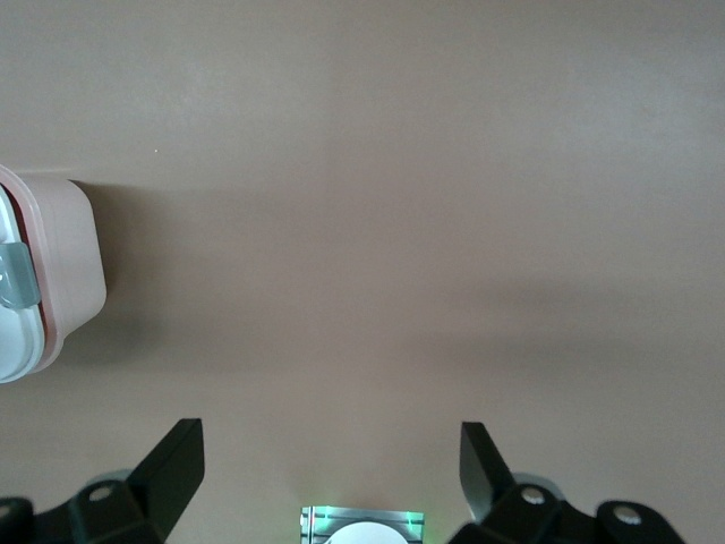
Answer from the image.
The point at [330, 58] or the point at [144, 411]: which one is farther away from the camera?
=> the point at [144, 411]
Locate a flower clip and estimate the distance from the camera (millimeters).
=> No flower clip in view, so I can't say.
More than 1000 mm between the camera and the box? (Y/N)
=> N
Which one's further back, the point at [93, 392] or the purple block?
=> This image doesn't seem to have a purple block in it.
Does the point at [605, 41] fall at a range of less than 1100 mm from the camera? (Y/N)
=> Y
